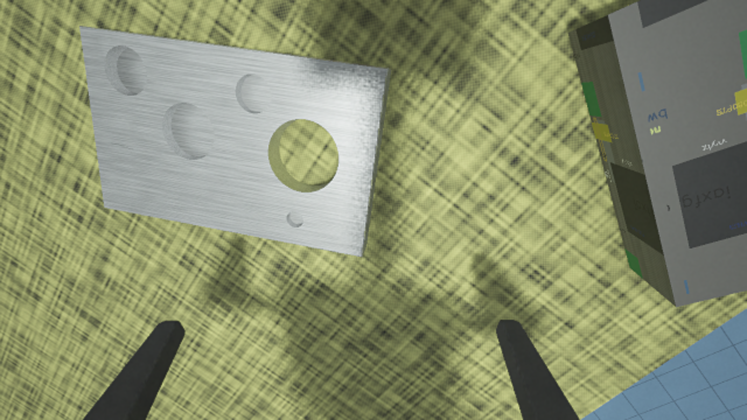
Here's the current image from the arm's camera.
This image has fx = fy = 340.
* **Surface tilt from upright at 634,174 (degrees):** 0
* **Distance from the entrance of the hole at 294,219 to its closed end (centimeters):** 0.4
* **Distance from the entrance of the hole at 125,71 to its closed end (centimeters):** 0.6
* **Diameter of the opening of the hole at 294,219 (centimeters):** 0.8
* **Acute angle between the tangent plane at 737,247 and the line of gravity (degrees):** 90
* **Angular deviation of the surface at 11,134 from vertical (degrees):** 90
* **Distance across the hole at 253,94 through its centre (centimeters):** 1.5
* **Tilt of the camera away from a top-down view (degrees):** 20
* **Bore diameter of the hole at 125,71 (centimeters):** 1.9
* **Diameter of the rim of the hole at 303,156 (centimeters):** 3.0
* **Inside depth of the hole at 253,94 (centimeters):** 0.4
